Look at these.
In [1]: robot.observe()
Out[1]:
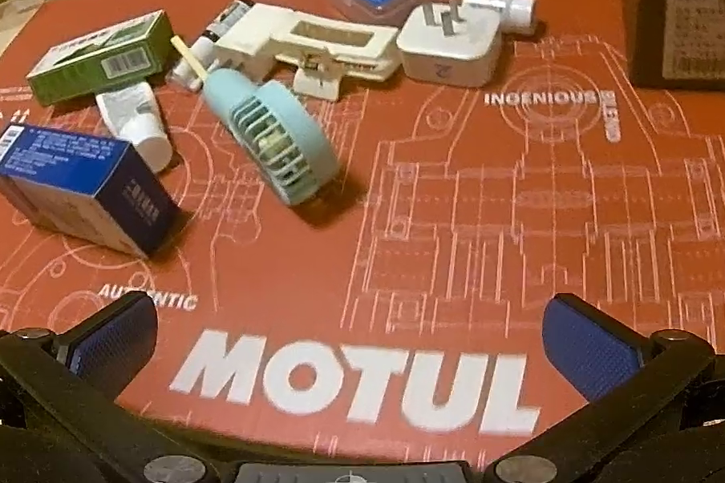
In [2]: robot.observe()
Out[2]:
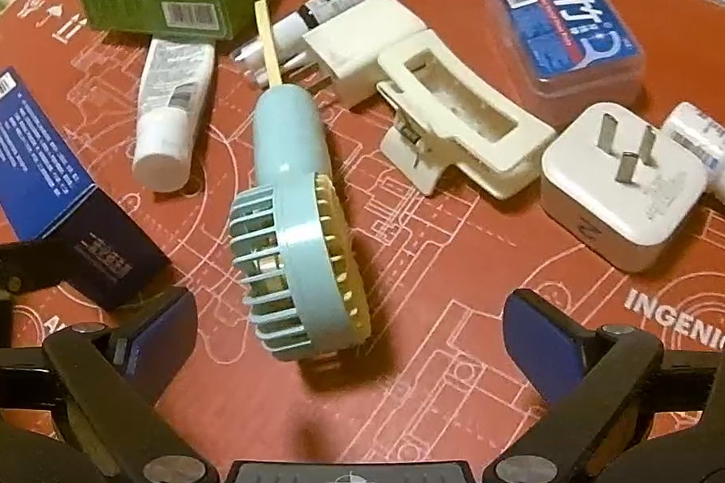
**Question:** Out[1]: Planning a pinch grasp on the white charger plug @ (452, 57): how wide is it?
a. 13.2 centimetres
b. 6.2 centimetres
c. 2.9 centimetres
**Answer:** b. 6.2 centimetres

